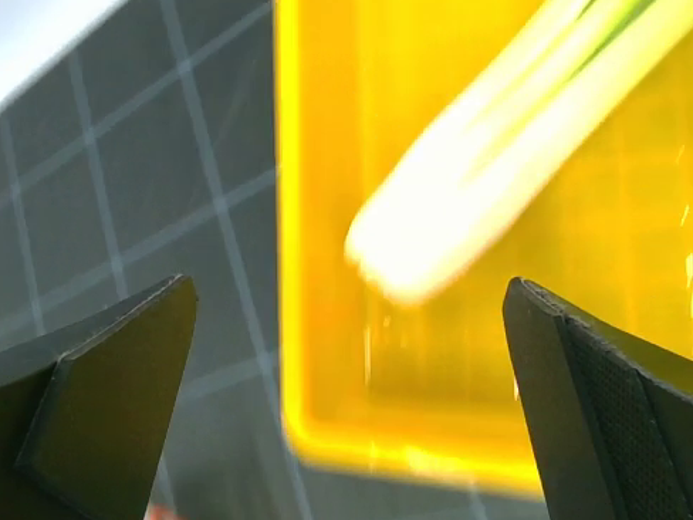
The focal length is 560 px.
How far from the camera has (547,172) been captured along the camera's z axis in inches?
9.13

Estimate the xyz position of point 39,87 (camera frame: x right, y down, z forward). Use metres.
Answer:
(-0.263, -0.148, 0.470)

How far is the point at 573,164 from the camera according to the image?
259 mm

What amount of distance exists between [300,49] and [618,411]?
235mm

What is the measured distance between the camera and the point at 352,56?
1.034 feet

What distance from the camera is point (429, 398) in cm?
29.0

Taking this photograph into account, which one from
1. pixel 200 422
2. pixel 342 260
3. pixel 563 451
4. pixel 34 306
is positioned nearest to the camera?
pixel 563 451

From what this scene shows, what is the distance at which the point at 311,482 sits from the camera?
32.9cm

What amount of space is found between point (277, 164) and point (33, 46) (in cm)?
27.5

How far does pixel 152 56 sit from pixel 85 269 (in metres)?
0.170

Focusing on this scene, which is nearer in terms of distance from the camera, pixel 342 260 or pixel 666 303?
pixel 666 303

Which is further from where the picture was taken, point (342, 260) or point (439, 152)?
point (342, 260)

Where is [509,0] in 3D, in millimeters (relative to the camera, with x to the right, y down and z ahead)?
(83, -133, 275)

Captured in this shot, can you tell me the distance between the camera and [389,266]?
266 mm

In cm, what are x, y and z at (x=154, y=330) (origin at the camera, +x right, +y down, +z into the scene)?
(-4.2, 1.5, 12.4)

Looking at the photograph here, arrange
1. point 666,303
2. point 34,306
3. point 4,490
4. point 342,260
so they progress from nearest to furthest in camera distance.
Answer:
point 4,490, point 666,303, point 342,260, point 34,306

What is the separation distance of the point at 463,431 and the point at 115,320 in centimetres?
17.3

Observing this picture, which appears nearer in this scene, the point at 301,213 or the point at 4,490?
the point at 4,490

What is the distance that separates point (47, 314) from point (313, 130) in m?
0.303

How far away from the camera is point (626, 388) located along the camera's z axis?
8.5cm

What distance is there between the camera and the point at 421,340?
29.5cm

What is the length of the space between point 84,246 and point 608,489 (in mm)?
424

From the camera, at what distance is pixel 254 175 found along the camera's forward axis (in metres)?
0.355
